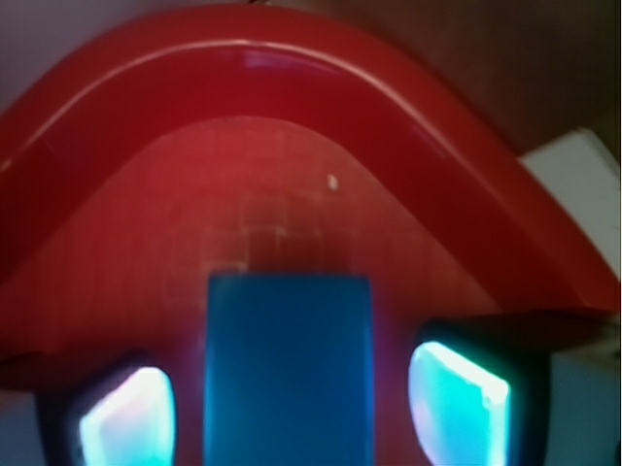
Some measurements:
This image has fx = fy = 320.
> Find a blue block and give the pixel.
(290, 374)
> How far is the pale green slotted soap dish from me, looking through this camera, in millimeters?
can't see any pale green slotted soap dish
